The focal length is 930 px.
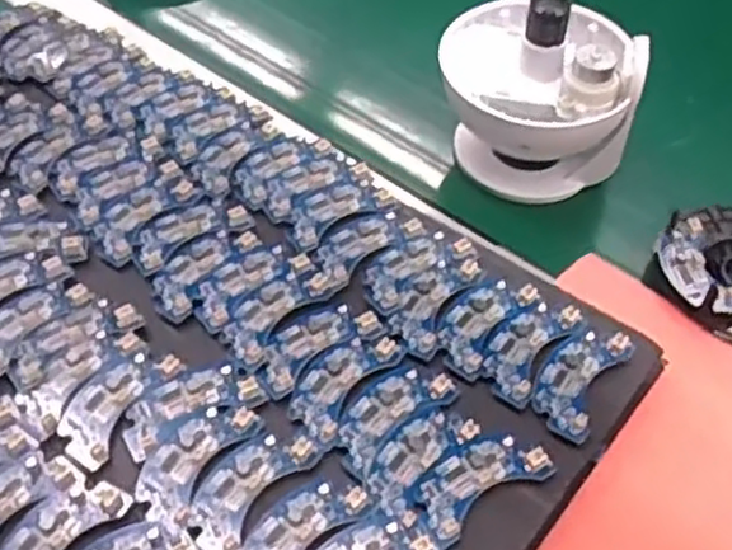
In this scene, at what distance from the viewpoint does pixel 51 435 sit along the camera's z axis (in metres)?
0.43

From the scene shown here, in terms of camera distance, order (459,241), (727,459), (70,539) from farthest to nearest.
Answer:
(459,241), (727,459), (70,539)

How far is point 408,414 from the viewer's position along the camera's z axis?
43.2 centimetres

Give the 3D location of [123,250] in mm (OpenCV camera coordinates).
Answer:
(-128, -13, 506)

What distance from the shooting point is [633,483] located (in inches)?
17.34

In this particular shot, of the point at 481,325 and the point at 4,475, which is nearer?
the point at 4,475

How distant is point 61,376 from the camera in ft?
1.48

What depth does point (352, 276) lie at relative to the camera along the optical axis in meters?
0.49

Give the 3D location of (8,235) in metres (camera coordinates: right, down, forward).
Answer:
(-0.191, -0.021, 0.514)

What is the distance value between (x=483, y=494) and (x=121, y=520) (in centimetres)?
15.5

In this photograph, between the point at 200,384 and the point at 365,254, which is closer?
the point at 200,384

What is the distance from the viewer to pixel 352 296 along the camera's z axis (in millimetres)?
480

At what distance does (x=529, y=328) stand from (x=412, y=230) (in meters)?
0.09

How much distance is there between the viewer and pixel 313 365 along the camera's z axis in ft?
1.49

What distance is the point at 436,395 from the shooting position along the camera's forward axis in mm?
440

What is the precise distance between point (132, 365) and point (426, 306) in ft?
0.48

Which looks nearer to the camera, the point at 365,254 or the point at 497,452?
the point at 497,452

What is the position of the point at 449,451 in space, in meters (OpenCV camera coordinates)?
(0.038, 0.080, 0.422)

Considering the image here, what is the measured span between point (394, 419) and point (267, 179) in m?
0.17

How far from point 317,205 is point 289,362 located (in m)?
0.11

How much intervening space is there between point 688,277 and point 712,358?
0.05 meters

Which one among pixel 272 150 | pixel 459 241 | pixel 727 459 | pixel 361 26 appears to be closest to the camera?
pixel 727 459

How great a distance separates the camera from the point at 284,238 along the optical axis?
0.51 metres
